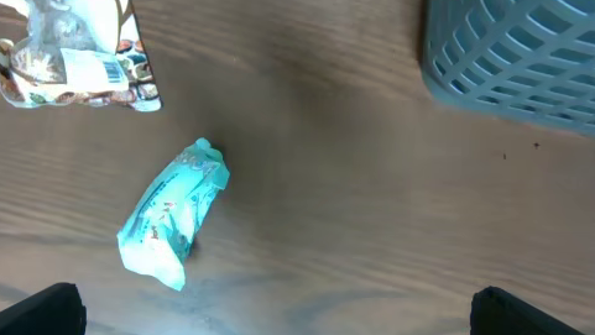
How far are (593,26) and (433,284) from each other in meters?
0.232

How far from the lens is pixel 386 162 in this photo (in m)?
0.387

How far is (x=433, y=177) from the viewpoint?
0.390 metres

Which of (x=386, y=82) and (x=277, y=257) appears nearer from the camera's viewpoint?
(x=277, y=257)

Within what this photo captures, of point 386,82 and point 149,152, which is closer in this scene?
point 149,152

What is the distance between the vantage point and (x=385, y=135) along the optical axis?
1.291 feet

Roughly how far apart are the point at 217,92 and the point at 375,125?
0.510ft

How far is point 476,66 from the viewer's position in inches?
12.54

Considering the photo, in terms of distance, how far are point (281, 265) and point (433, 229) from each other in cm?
14.5

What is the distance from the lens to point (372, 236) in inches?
14.45

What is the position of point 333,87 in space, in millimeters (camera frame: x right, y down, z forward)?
(35, -79, 397)

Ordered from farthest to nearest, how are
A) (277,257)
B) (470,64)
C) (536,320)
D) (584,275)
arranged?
(584,275) → (277,257) → (470,64) → (536,320)

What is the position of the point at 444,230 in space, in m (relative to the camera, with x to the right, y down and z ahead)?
(0.136, 0.058, 0.379)

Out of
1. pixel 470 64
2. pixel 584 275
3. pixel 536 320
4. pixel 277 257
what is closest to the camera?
pixel 536 320

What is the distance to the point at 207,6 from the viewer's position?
1.304 ft

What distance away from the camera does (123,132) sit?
0.353 meters

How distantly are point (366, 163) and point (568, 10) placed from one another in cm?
19.7

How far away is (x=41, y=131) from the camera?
0.342 m

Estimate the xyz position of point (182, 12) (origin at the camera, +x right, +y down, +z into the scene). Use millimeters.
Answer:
(-114, -153, 392)

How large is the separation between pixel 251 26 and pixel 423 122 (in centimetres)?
19.6

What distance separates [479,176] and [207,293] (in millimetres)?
278

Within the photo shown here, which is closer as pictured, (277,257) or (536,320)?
(536,320)

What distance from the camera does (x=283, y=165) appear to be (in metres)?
0.370
